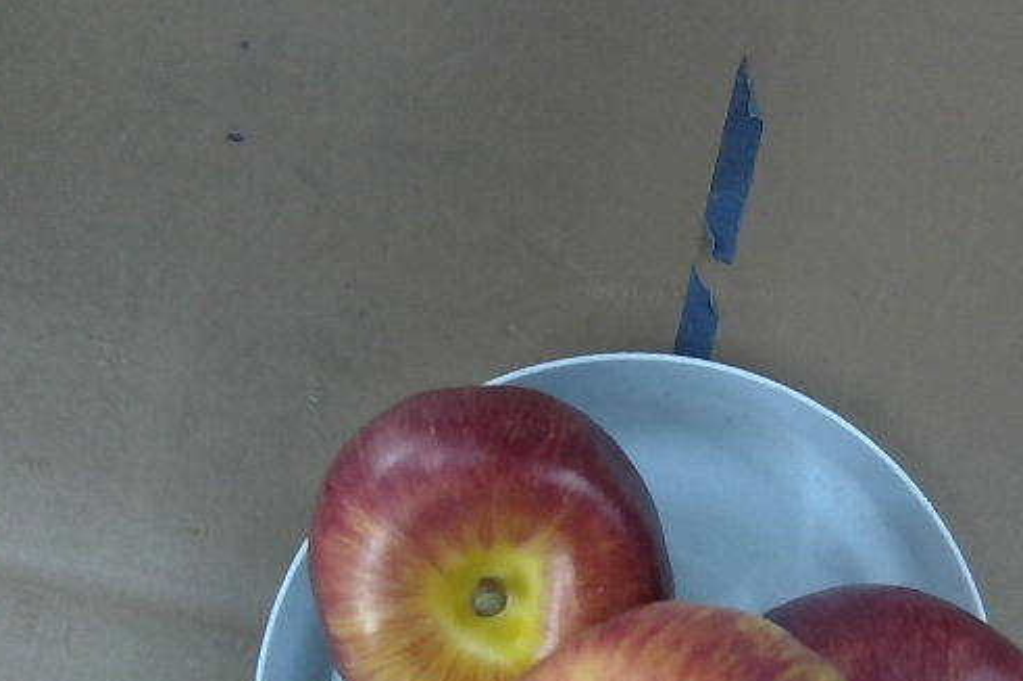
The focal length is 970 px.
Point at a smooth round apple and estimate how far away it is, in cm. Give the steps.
Pixel: (484, 527)
Edge pixels: (332, 651), (613, 439)
Size in pixels = √((613 − 332)² + (651 − 439)²) = 352 px
Real size ≈ 6.8 cm
Distance = focal length × real size / size in pixels = 970 × 6.8 / 352 = 18.7 cm
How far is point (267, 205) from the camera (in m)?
0.247
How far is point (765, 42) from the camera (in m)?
0.252
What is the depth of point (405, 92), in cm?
24.8
